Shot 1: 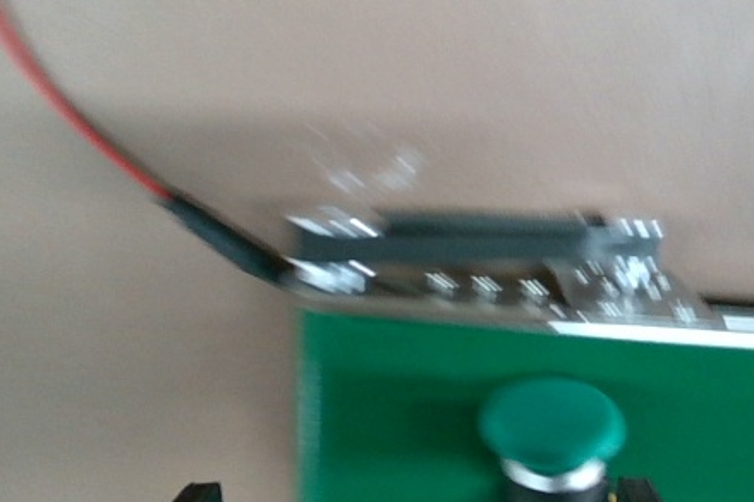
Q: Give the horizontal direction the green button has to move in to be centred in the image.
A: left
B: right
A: A
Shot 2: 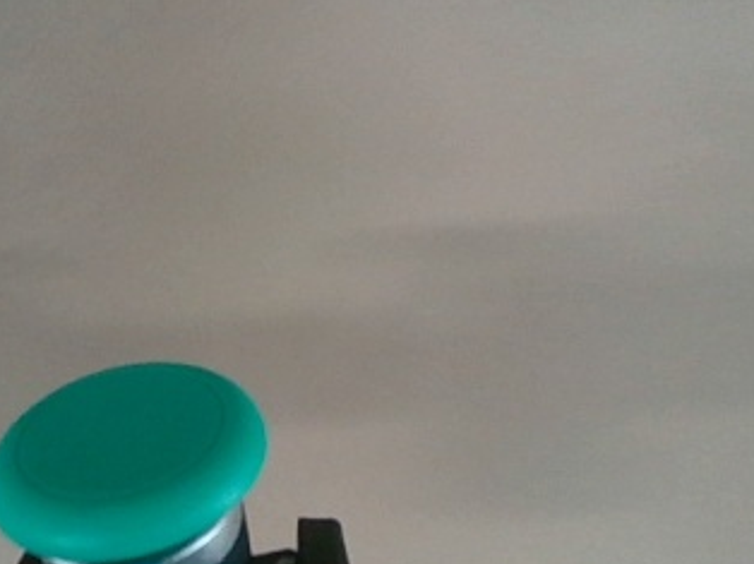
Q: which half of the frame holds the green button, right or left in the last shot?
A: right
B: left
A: B
